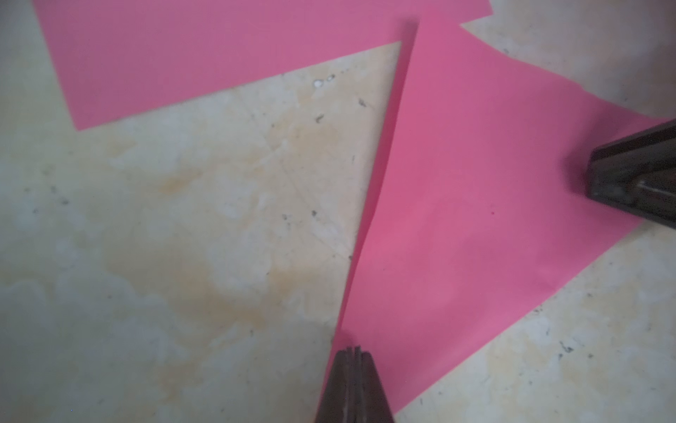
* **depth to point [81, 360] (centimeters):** 8.6
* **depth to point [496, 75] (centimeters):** 11.1
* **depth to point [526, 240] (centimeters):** 10.9
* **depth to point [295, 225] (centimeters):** 9.7
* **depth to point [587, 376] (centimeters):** 11.1
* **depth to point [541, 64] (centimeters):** 11.4
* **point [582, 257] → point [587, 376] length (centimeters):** 5.2
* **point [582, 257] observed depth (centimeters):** 11.2
